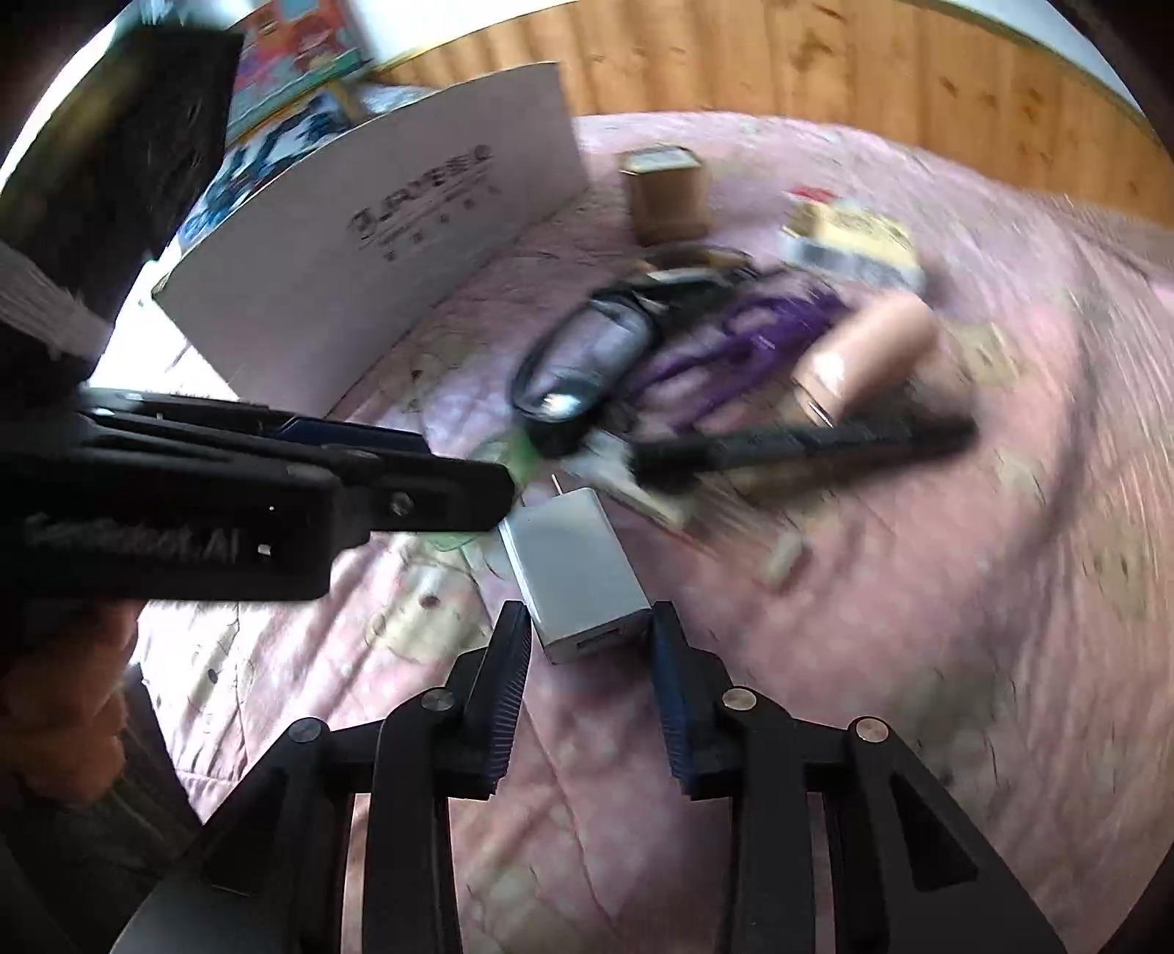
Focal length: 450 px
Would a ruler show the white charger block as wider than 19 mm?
yes
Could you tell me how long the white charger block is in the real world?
45 mm
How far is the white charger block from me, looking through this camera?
118 mm
